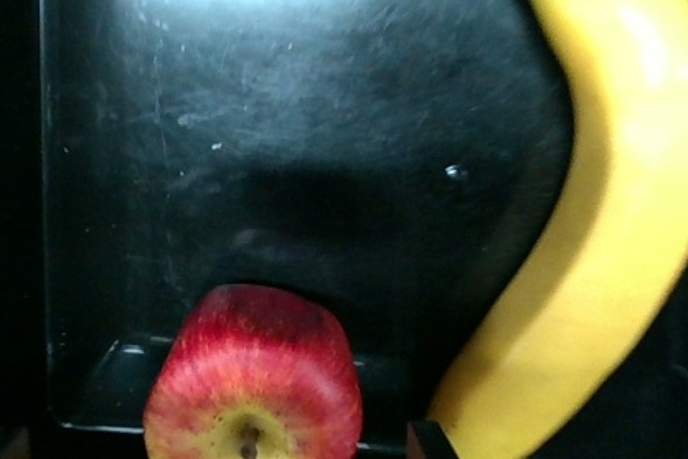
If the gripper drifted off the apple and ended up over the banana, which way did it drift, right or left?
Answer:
right
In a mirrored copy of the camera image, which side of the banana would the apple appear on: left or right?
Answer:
right
